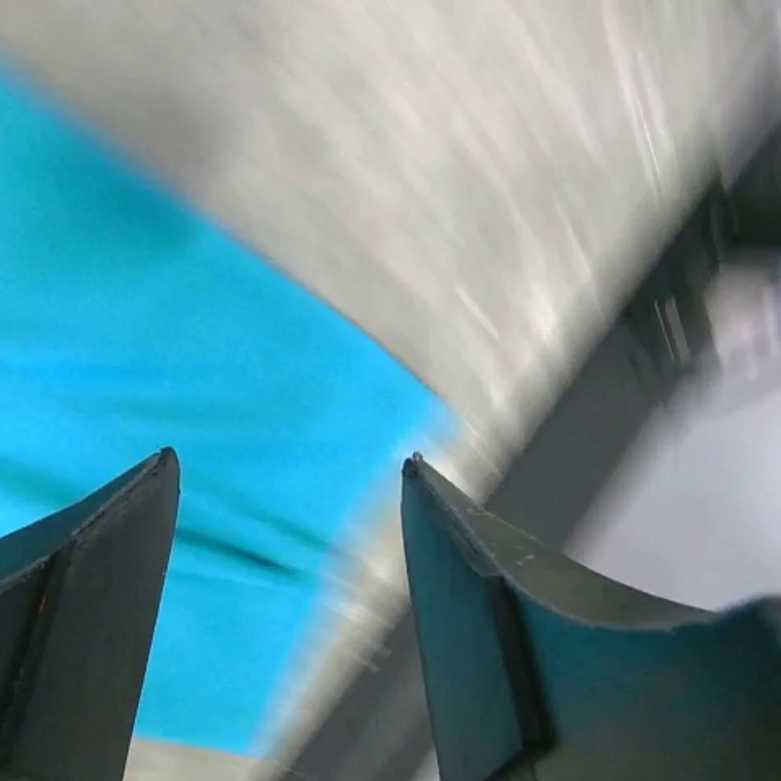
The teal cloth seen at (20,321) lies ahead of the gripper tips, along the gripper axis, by 8.4 cm.
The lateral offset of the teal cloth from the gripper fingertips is 10.1 cm left.
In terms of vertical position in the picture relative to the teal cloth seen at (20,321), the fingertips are further down.
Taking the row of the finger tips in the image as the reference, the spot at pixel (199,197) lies above it.
